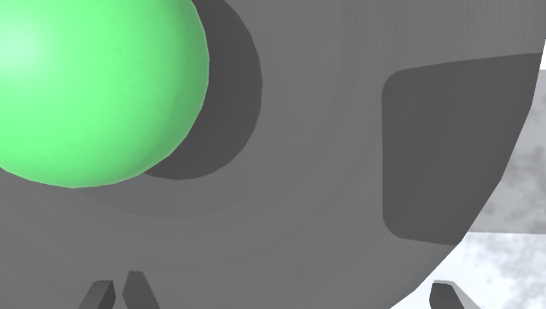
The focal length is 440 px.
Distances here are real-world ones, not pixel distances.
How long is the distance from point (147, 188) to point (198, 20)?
0.061 metres

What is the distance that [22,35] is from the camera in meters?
0.071

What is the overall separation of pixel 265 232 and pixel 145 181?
0.041m

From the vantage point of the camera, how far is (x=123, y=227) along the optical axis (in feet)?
0.459

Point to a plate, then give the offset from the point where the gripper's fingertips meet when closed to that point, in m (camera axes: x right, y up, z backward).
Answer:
[297, 163], offset (0.007, 0.037, 0.002)

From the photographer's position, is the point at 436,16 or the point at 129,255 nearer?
the point at 436,16

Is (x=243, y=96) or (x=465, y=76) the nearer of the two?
(x=465, y=76)

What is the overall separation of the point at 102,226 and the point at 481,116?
0.114 meters

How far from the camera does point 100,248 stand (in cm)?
14.0

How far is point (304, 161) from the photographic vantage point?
0.123 meters

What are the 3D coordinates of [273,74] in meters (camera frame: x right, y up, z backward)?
(0.000, 0.022, -0.120)

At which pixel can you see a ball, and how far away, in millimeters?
(97, 87), 76 millimeters

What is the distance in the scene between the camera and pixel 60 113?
75 millimetres

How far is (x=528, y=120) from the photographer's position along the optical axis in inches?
4.47

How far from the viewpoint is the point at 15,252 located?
14.0cm

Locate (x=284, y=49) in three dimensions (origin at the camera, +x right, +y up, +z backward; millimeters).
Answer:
(3, 28, -118)

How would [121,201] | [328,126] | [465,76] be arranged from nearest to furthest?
[465,76] → [328,126] → [121,201]

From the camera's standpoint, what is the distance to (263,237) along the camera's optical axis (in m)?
0.128
